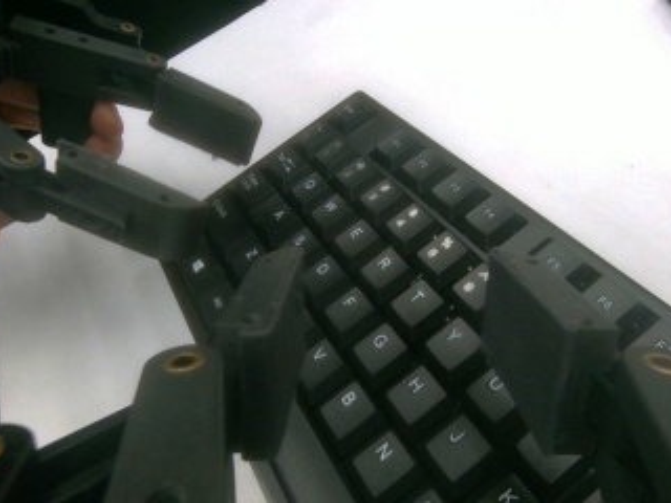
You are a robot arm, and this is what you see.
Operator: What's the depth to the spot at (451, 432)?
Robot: Looks like 0.126 m.
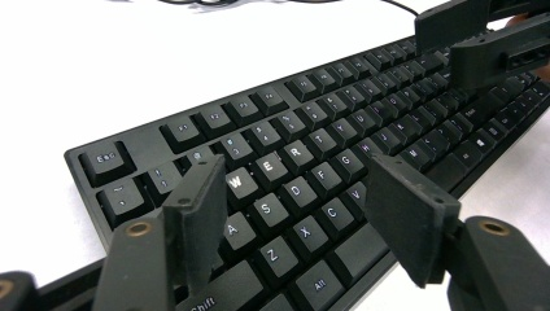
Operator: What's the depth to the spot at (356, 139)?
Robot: Looks like 0.174 m.
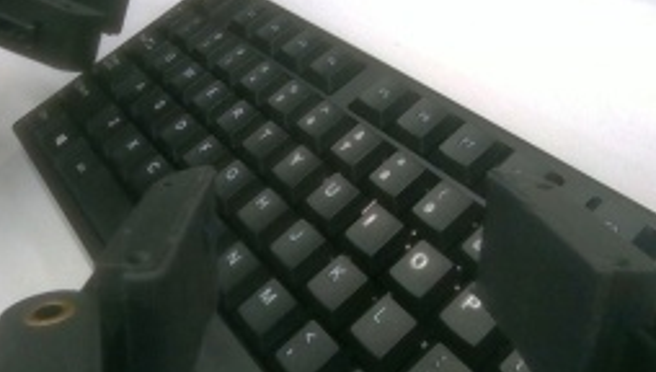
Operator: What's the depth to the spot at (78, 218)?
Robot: Looks like 0.207 m.
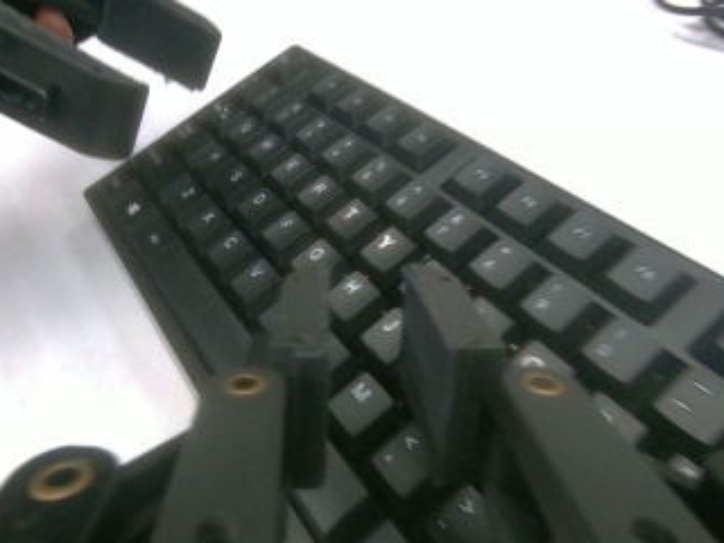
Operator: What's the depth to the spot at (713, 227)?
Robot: Looks like 0.165 m.
